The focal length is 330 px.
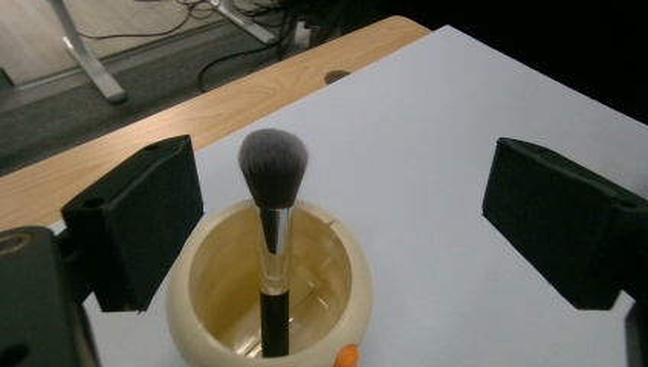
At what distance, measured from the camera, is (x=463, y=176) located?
357 millimetres

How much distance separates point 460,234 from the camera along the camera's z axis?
31.0 centimetres

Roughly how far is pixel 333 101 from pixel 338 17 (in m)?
1.268

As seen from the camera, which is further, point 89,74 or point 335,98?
point 89,74

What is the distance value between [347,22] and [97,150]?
1443 mm

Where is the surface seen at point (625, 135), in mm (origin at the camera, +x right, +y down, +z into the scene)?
(399, -64, 436)

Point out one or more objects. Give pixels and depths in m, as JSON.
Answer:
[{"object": "untouched brush", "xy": [274, 230], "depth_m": 0.164}]

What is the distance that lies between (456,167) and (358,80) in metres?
0.179

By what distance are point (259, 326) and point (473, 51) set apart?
1.726 feet

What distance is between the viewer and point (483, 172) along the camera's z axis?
36.3 cm

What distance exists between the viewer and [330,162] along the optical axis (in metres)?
0.348

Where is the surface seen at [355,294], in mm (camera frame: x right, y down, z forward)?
(15, 53, 160)

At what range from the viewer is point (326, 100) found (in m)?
0.413

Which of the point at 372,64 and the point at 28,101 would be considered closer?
the point at 372,64

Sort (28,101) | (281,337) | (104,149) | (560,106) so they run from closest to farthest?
(281,337), (104,149), (560,106), (28,101)

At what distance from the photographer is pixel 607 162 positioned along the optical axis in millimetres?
394

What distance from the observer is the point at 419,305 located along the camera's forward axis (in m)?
0.262

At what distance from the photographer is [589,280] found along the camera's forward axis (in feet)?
0.220
